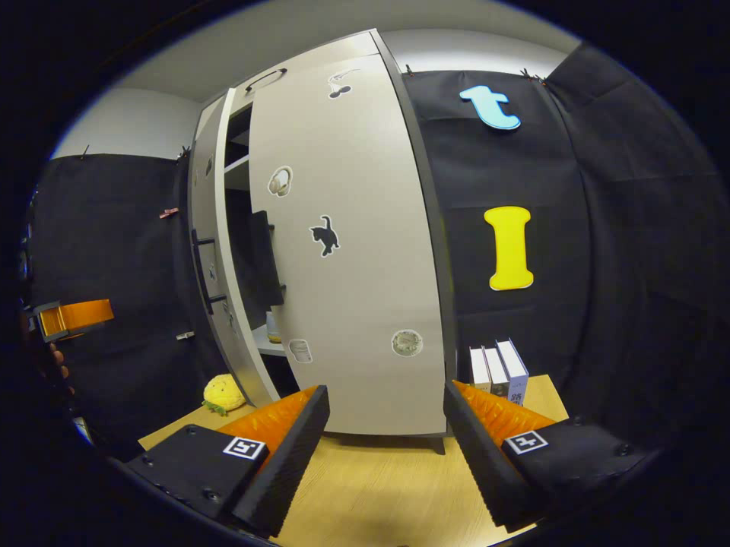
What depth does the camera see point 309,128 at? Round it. ~31 centimeters
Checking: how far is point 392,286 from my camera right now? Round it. ~31 centimeters
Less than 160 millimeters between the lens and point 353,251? nope
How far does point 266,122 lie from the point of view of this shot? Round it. ~33 centimeters
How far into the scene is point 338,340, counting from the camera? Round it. ~35 centimeters
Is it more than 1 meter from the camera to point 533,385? nope
